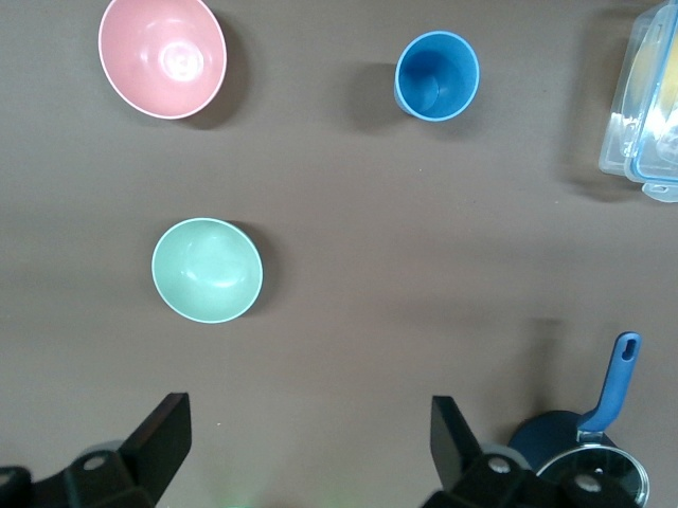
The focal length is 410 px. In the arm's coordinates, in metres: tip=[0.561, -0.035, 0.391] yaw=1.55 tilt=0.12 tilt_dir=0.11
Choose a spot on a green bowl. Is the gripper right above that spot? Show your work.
Green bowl: at (206, 265)
Going straight down, the gripper lands at: (325, 231)
Offset right in the picture ~ -0.162 m
Offset up in the picture ~ -0.043 m
Picture right, in the arm's axes = (cos(yaw), sin(yaw)) = (cos(1.55), sin(1.55)) = (0.021, 1.000)
Picture up, in the arm's axes = (-sin(yaw), cos(yaw)) = (-1.000, 0.021)
Move = offset right * picture right + offset up * picture up = -0.162 * (0.021, 1.000) + (-0.043) * (-1.000, 0.021) = (0.040, -0.163) m
Goal = tip + move = (0.561, -0.035) + (0.040, -0.163) = (0.601, -0.198) m
Length of the move = sqrt(0.040**2 + (-0.163)**2) = 0.168 m
Lined up (within 0.02 m)? 0.168 >= 0.02, so no
